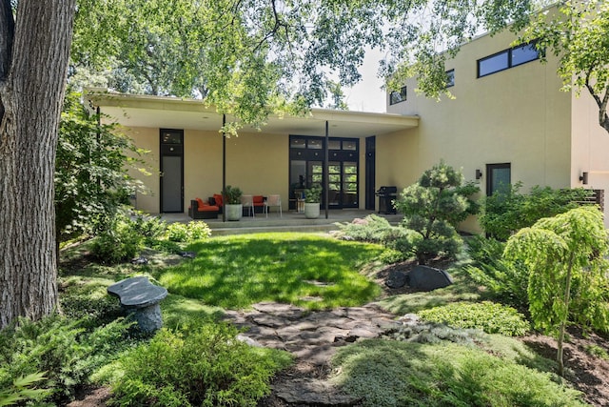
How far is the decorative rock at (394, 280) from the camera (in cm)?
576.6
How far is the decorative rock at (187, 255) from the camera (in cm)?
711.7
